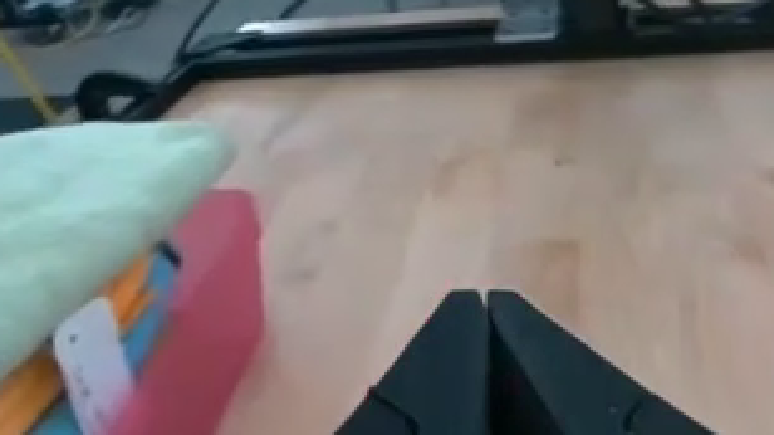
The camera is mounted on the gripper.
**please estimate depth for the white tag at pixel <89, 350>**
Roughly 0.269 meters

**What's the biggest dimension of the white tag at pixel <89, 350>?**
Roughly 0.039 meters

